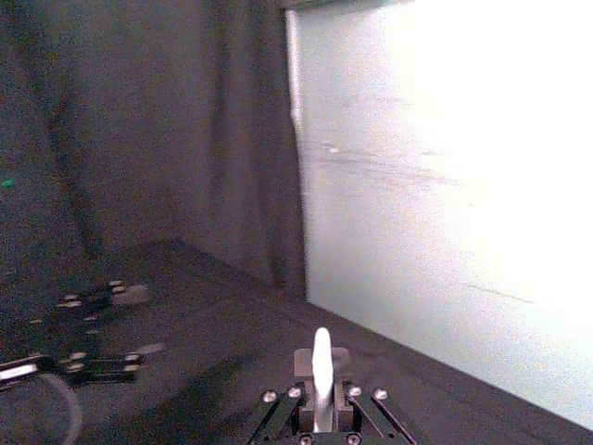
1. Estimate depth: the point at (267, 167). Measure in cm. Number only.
87.2
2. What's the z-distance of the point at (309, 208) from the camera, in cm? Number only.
93.2
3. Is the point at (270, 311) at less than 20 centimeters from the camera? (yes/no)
no
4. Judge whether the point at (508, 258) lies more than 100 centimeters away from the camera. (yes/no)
no
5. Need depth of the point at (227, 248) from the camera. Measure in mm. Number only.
922
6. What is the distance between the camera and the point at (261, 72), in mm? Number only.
798
